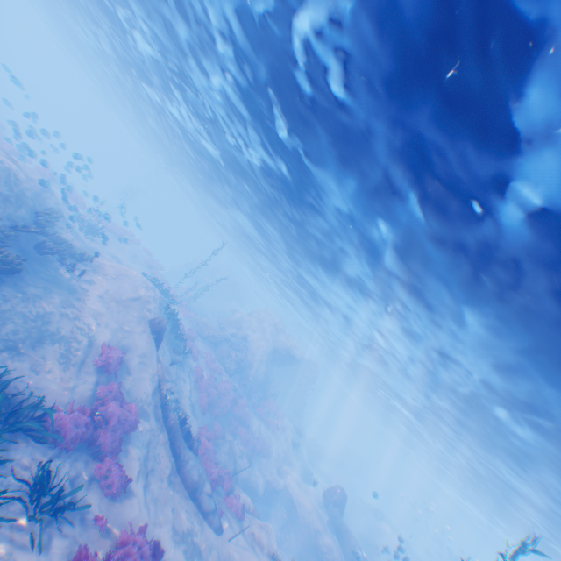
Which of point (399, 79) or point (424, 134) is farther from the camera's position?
point (424, 134)

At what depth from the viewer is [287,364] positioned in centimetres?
3478

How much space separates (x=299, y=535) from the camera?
21312mm

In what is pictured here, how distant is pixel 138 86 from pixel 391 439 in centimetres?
7150

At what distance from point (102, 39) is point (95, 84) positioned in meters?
31.0

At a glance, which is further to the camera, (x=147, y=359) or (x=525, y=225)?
(x=147, y=359)

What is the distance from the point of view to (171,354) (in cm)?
1675

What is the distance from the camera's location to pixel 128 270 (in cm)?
1834

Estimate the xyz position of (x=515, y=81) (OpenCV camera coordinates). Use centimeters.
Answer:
(422, -358, 504)

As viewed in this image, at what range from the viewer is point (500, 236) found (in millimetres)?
7355

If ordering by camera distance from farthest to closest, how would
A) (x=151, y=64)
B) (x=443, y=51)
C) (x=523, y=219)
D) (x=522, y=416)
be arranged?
1. (x=151, y=64)
2. (x=522, y=416)
3. (x=523, y=219)
4. (x=443, y=51)

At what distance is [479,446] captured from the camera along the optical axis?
770 inches

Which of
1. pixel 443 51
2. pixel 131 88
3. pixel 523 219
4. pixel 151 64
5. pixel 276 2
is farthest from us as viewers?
pixel 131 88

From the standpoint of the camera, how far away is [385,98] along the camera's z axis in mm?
7277

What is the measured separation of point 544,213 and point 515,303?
3.43 metres

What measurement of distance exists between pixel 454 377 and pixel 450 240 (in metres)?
9.99

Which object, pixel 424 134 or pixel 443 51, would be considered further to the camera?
pixel 424 134

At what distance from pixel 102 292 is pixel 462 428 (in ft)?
81.1

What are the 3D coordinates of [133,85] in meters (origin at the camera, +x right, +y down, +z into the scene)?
(-14.36, -19.08, 27.44)

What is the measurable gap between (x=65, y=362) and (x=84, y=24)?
33.4 m

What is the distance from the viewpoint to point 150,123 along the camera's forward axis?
33500 mm

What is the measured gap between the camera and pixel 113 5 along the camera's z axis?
17609 millimetres

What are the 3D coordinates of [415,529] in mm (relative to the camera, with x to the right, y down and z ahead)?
(23475, 43356, 48938)
